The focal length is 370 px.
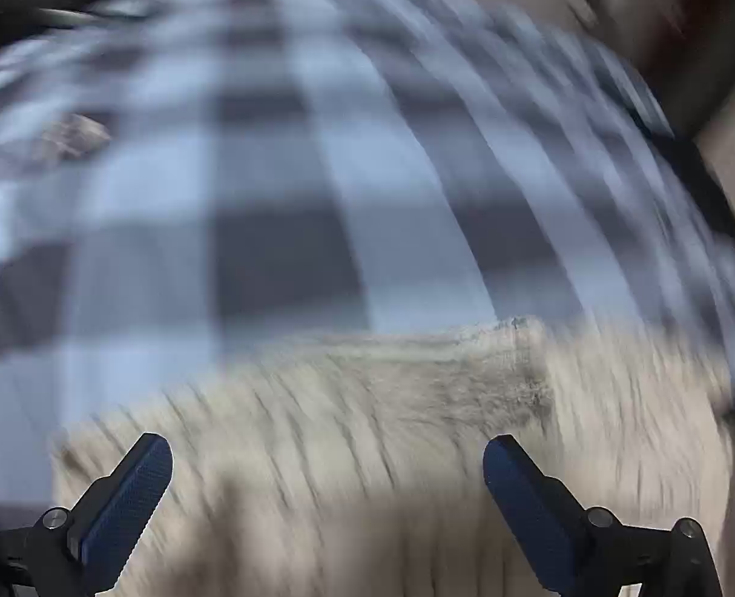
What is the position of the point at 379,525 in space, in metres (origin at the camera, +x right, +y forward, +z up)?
(0.007, 0.127, -0.088)

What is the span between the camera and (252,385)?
0.472ft

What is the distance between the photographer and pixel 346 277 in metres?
0.192

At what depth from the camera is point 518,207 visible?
0.261 m

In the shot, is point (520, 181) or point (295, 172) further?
point (520, 181)

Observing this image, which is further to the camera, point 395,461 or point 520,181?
point 520,181

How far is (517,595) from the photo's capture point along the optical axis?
0.118 metres

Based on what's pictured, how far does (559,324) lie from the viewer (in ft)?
0.681

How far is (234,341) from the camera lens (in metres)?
0.160

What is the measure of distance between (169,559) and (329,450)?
7.7 centimetres

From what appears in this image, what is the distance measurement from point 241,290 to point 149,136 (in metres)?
0.151

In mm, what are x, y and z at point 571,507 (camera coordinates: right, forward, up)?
(50, 69, -47)

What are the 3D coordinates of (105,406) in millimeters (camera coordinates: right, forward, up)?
(-114, 129, -46)

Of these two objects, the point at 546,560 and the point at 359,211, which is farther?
the point at 359,211

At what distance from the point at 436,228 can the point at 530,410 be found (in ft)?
0.391

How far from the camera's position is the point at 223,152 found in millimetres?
219

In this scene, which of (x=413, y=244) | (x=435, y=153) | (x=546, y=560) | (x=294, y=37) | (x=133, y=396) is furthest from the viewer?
(x=294, y=37)

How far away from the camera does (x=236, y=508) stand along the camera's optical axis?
115mm

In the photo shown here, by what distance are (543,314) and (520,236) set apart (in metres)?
0.062

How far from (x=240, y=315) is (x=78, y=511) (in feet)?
0.393

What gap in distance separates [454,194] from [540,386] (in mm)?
138

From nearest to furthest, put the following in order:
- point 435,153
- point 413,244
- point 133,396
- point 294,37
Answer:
point 133,396, point 413,244, point 435,153, point 294,37

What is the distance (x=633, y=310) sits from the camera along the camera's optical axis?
24.0 cm
